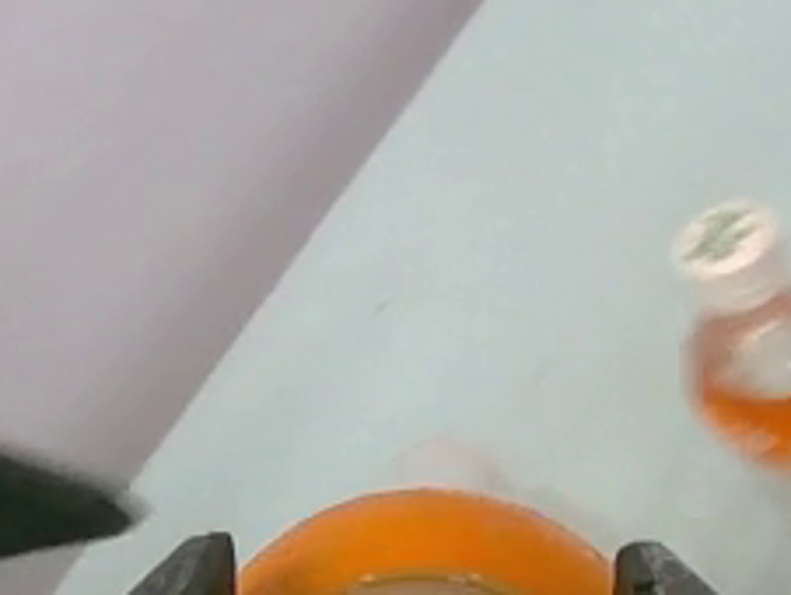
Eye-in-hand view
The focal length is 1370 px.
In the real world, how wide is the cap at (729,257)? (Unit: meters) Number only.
0.028
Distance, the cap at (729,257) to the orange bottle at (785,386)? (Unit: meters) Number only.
0.046
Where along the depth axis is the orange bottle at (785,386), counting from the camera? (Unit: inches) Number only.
16.1
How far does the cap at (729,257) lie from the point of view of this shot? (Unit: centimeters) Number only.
39.0
